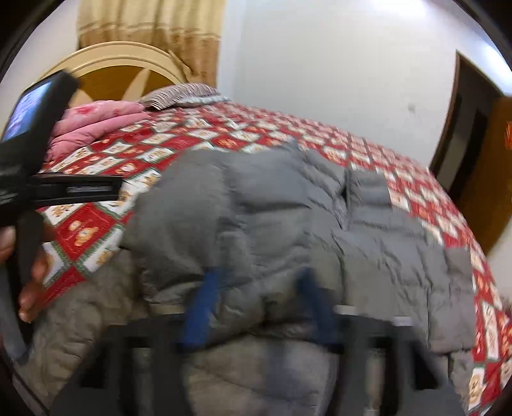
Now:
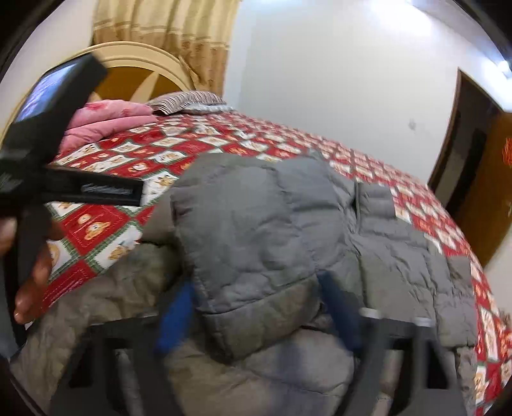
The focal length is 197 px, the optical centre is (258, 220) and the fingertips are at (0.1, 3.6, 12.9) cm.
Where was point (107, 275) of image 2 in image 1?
[91, 280]
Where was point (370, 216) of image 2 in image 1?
[362, 205]
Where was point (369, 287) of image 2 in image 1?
[347, 289]
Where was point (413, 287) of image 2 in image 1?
[403, 286]
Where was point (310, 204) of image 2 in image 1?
[267, 204]
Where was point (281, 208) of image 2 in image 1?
[229, 209]
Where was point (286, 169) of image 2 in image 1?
[246, 165]
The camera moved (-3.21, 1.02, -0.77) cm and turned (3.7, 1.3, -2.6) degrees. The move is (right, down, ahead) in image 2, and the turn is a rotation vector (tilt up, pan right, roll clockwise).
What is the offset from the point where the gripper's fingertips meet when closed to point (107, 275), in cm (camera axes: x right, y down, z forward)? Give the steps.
Same point in image 1: (91, 280)
Lens distortion: too large to triangulate
Depth by eye ≈ 12.8 cm
Right of the camera ≈ -13.0 cm
Down from the camera ≈ 4.8 cm
From the fingertips = (right, down, depth) - fingertips = (-13.0, 4.8, 12.8) - (0.1, 3.6, 12.9) = (-13.1, 1.2, -0.1) cm
Between the fingers? no
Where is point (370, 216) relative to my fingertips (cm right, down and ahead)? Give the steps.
Same point in image 1: (362, 205)
Lens distortion: too large to triangulate
Depth by eye ≈ 30.7 cm
Right of the camera ≈ 19.8 cm
Down from the camera ≈ -0.6 cm
From the fingertips = (right, down, depth) - fingertips = (19.8, -0.6, 30.7) - (0.1, 3.6, 12.9) = (19.7, -4.2, 17.8) cm
Between the fingers? no
